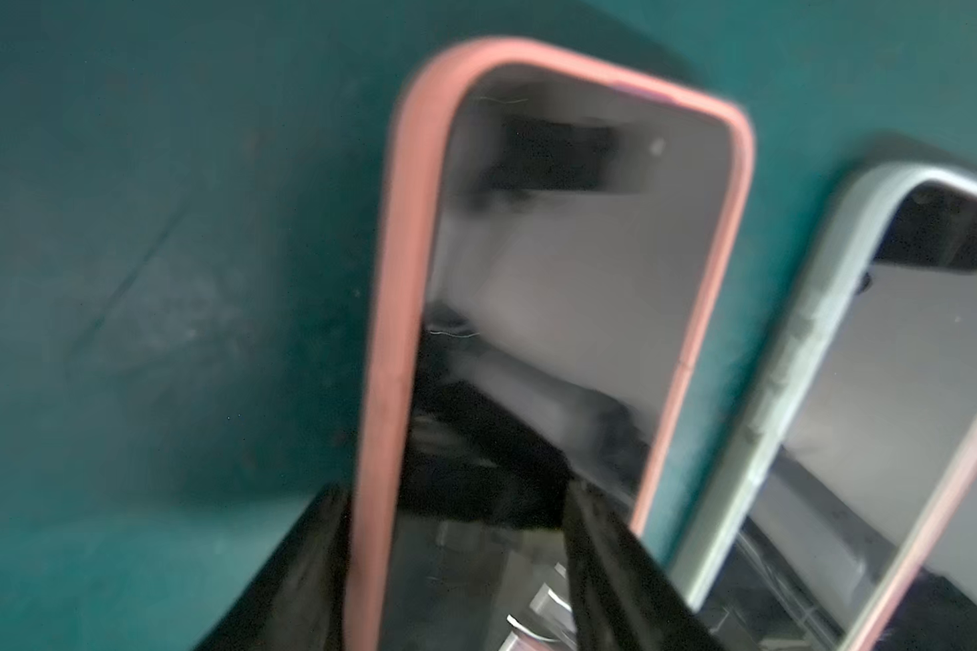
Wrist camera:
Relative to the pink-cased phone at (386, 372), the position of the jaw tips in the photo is lower.
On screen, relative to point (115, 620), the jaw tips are higher.
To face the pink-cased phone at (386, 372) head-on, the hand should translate 1.3 centimetres to the left and 3.8 centimetres up.
